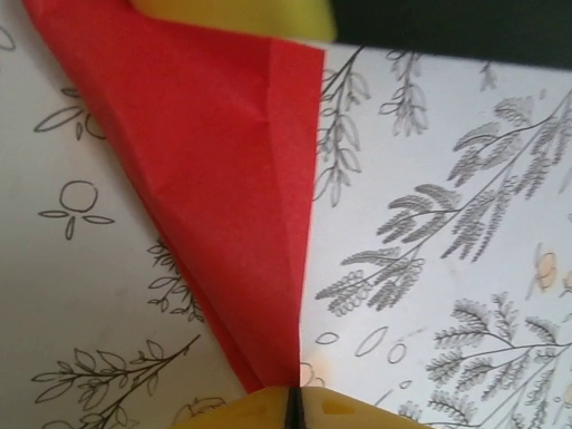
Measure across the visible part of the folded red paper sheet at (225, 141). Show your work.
True size ≈ 4.3 cm
Edge pixels: (137, 192), (322, 85)
Apparent size = √((322 − 137)² + (192 − 85)²) = 214 px
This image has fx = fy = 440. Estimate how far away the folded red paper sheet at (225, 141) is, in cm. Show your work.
Distance = focal length × true size ÷ apparent size = 440 × 4.3 ÷ 214 = 8.8 cm
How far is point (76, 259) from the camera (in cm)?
7.5
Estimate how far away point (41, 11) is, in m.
0.064
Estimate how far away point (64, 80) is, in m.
0.069
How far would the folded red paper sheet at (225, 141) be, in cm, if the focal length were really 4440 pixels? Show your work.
Distance = focal length × true size ÷ apparent size = 4440 × 4.3 ÷ 214 = 89.2 cm
